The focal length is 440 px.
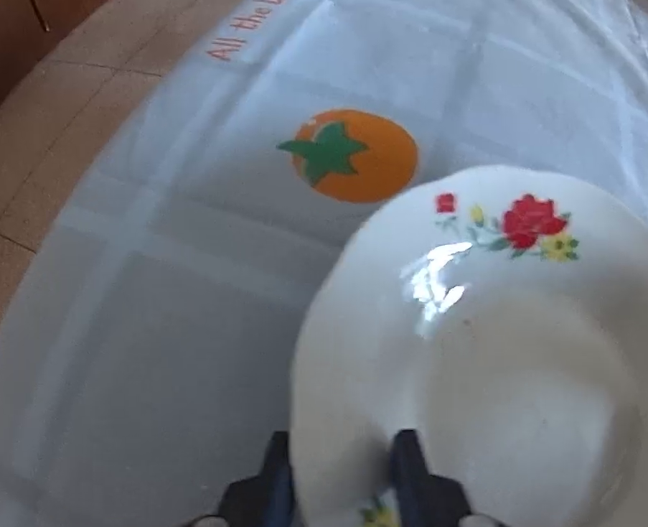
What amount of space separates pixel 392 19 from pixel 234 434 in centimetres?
24.0

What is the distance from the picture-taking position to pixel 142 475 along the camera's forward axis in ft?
0.40

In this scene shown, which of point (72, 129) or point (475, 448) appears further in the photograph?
point (72, 129)

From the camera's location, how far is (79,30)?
1510 mm

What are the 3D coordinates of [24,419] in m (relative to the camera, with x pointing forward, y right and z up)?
(0.126, -0.111, -0.052)

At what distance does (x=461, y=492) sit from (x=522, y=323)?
84mm

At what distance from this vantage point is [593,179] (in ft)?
0.63

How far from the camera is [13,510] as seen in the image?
11.0 centimetres

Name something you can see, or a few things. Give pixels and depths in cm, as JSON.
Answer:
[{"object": "white plate", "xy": [507, 403], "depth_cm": 13.6}]

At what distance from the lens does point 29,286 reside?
149mm

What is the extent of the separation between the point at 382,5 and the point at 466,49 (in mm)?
61

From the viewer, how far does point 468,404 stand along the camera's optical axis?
0.14 m

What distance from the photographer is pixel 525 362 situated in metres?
0.14

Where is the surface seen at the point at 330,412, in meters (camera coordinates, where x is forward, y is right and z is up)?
(0.109, 0.002, -0.039)

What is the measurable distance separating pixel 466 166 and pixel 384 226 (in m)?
0.08

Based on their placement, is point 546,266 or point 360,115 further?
point 360,115

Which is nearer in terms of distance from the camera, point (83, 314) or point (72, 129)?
point (83, 314)

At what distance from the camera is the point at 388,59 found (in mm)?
217
